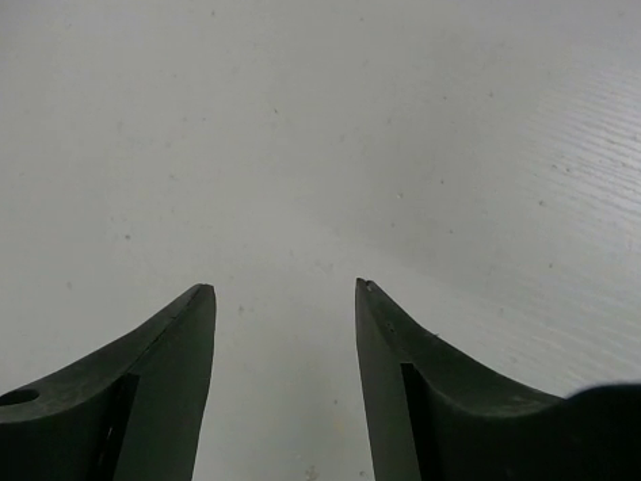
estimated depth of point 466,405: 6.7 centimetres.
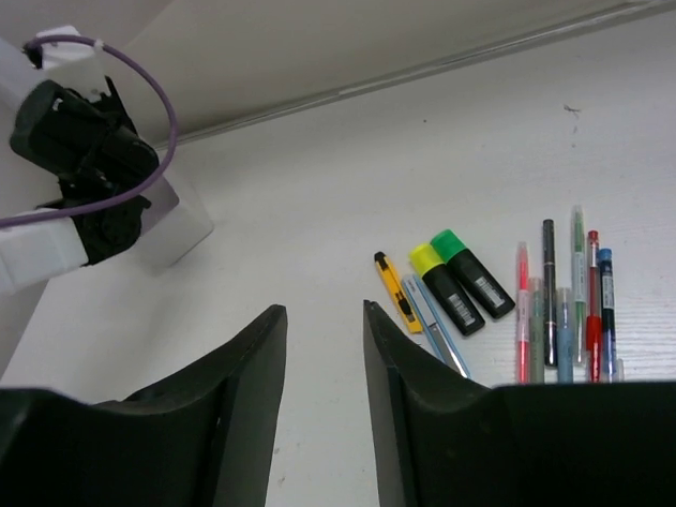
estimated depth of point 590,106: 45.5 centimetres.
